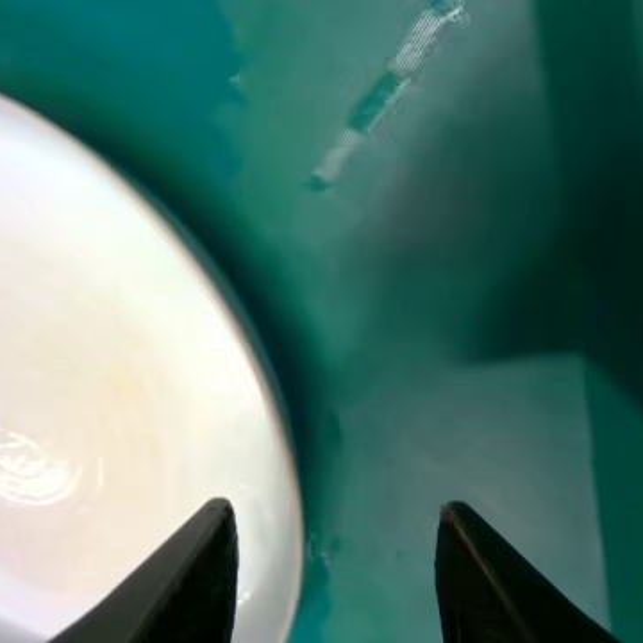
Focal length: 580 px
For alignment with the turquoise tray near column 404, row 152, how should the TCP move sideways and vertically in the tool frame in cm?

Right 1.3 cm / up 5.4 cm.

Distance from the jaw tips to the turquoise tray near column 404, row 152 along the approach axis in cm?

4.4 cm.

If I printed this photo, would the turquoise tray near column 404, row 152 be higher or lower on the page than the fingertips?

Higher.

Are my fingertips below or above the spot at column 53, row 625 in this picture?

Above.

